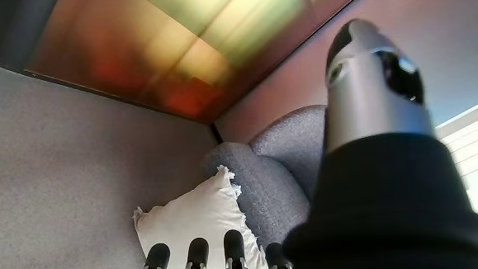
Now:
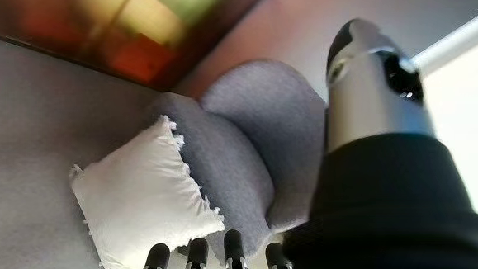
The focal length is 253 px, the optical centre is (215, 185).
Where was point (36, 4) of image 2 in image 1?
[109, 58]
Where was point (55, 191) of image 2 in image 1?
[121, 234]
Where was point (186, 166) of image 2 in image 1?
[244, 216]
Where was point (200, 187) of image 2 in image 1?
[256, 238]
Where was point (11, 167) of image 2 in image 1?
[87, 213]
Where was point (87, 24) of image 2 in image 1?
[149, 72]
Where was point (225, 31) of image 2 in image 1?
[271, 70]
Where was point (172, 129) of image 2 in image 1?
[231, 179]
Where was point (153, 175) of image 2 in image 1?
[214, 227]
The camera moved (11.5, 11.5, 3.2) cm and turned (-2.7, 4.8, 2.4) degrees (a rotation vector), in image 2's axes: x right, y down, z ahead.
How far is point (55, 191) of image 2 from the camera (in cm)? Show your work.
Same point in image 1: (121, 234)
Lens distortion: small
Corrected for the turn = (121, 234) rotated by (2.7, -4.8, -2.4) degrees = (99, 228)
Parallax in x = 99 - 55 = 44 px
Pixels from centre = 99 - 215 = -116 px
Depth = (focal length * move right - pixels from centre * move ahead) / parallax = (253 * 11.5 - (-116) * 3.2) / 44 = (2909.5 - (-371.2)) / 44 = 3280.7 / 44 = 74.6 cm
